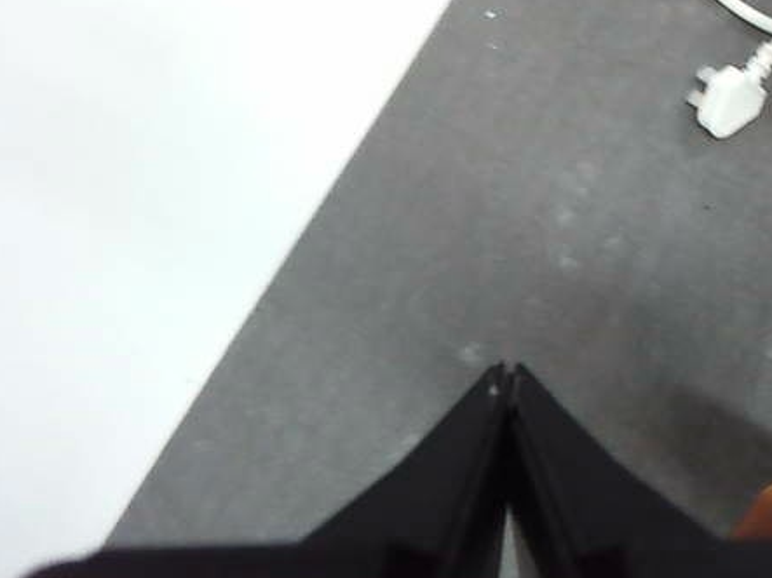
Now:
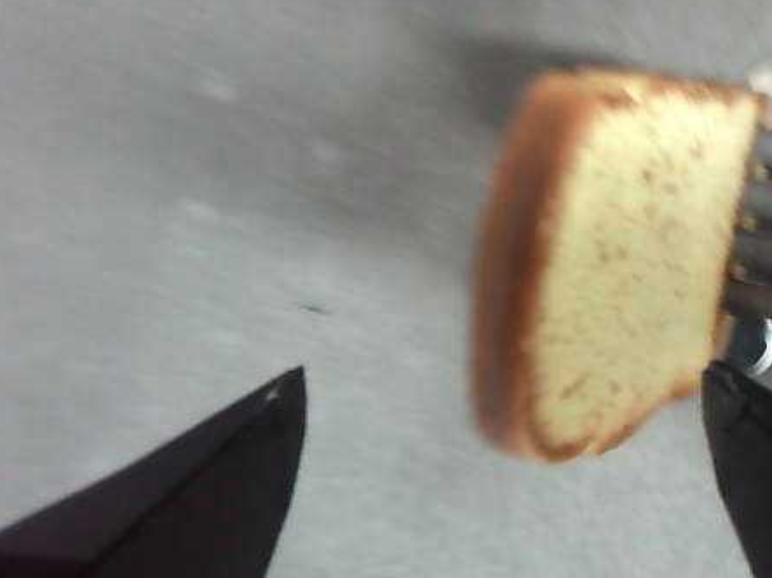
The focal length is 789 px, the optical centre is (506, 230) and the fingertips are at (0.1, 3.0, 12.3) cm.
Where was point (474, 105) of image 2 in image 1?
[675, 445]
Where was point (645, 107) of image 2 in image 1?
out of view
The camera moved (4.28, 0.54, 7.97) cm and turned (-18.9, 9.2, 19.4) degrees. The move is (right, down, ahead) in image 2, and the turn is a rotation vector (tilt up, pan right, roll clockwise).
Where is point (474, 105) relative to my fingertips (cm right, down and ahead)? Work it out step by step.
In image 1: (675, 445)
Lens distortion: small
With the camera's turn undone = (675, 445) rotated by (18.9, -9.2, -19.4) degrees = (560, 138)
Disparity in x = 560 - 474 = 86 px
Pixels from centre = 560 - 506 = 54 px
Depth = (focal length · move right - pixels from centre · move ahead) / disparity = (789 · 4.28 - 54 · 7.97) / 86 = (3376.92 - 430.38) / 86 = 2946.54 / 86 = 34.3 cm
Right of the camera = (x - centre x) · depth / focal length = (474 - 506) · 34.3 / 789 = -1.4 cm
Down from the camera = (y - centre y) · depth / focal length = (105 - 230) · 34.3 / 789 = -5.4 cm
Offset = (right, down, depth) - fingertips = (-1.4, -5.4, 34.3) - (0.1, 3.0, 12.3) = (-1.5, -8.4, 22.0) cm
Between the fingers? no
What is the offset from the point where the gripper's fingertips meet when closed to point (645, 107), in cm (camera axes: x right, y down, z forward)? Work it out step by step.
In image 1: out of view, so can't triangulate
Depth by eye ≈ 20.5 cm
Right of the camera = (x - centre x) · depth / focal length = (645 - 506) · 20.5 / 789 = 3.6 cm
Down from the camera = (y - centre y) · depth / focal length = (107 - 230) · 20.5 / 789 = -3.2 cm
Offset = (right, down, depth) - fingertips = (3.6, -3.2, 20.5) - (0.1, 3.0, 12.3) = (3.5, -6.2, 8.2) cm
Between the fingers? no
